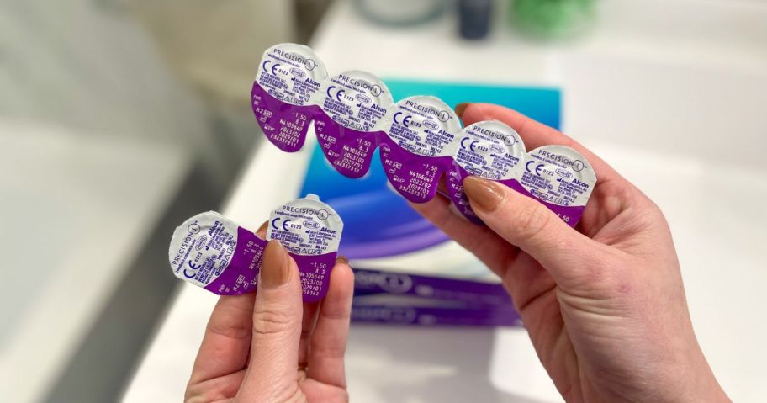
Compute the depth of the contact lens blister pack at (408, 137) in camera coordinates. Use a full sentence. The z-distance from the camera to the contact lens blister pack at (408, 137) is 29.2 centimetres.
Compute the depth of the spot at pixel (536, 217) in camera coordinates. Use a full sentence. The z-distance from the camera to the spot at pixel (536, 217) is 26.4 centimetres.
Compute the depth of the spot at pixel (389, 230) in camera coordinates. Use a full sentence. The z-distance from the camera to the spot at pixel (389, 230) is 37.9 centimetres.
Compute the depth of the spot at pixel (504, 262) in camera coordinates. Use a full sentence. The z-distance from the camera to the spot at pixel (504, 262) is 34.9 centimetres.
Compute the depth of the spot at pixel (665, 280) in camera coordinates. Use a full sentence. The z-distance from the camera to the spot at pixel (665, 280) is 27.8 centimetres.
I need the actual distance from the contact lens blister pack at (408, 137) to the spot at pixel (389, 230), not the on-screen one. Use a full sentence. The segment joining the contact lens blister pack at (408, 137) and the spot at pixel (389, 230) has a length of 9.6 centimetres.
